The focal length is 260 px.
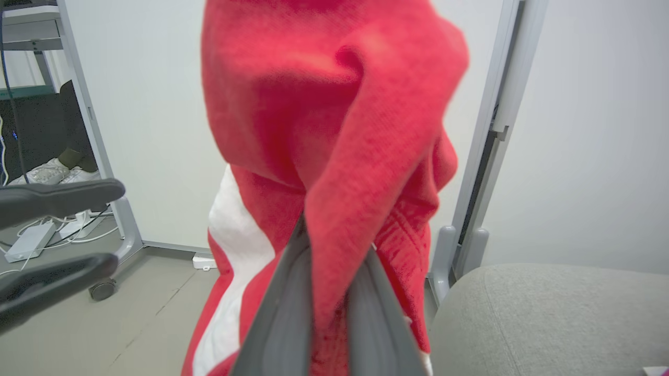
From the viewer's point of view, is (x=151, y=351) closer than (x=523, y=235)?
Yes

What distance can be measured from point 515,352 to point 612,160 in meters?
0.552

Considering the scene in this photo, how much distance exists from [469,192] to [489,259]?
0.215 meters

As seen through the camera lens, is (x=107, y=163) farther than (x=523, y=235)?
Yes

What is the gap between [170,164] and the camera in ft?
2.267

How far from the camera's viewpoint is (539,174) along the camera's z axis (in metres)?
0.568

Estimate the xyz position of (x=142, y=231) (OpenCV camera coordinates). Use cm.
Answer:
(-61.3, 14.5, 81.1)

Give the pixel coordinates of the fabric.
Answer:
[324,131]

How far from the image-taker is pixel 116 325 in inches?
24.81

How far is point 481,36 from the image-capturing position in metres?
0.477

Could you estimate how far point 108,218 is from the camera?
42.51 inches

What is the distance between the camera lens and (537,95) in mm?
504

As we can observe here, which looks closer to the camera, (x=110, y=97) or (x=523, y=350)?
(x=523, y=350)

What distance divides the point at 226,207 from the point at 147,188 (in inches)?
30.87

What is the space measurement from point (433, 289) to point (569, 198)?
0.397 meters

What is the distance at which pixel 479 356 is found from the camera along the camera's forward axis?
0.289 m

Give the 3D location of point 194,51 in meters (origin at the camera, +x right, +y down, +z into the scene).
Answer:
(-0.306, -0.301, 0.559)

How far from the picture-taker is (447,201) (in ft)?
2.054
